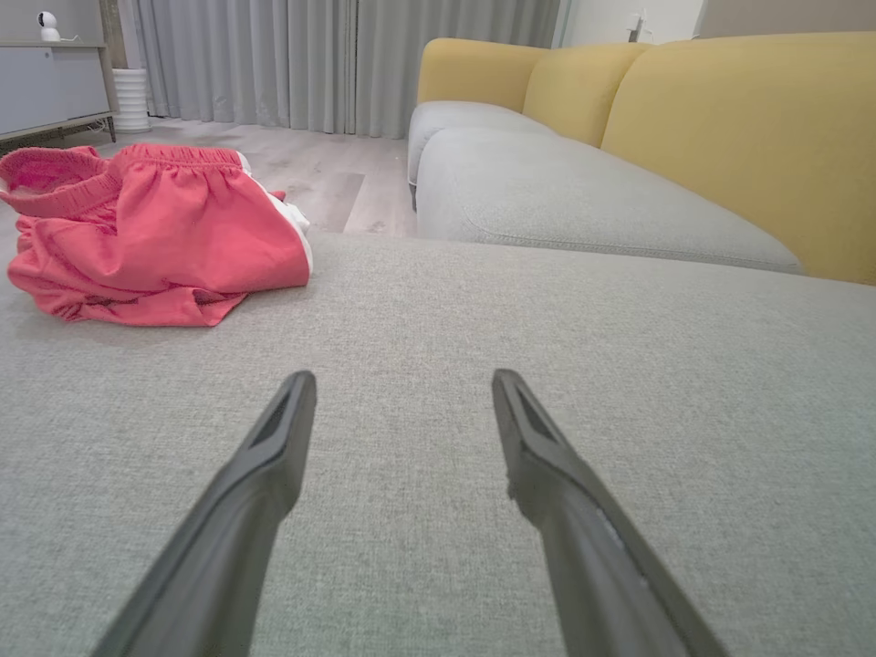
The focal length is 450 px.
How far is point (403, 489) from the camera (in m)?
0.188
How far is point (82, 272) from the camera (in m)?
0.256
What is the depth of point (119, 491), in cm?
17.9
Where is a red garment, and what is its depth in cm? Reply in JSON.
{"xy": [156, 234], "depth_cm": 25.6}
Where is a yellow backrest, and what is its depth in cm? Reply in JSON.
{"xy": [817, 129], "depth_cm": 71.3}
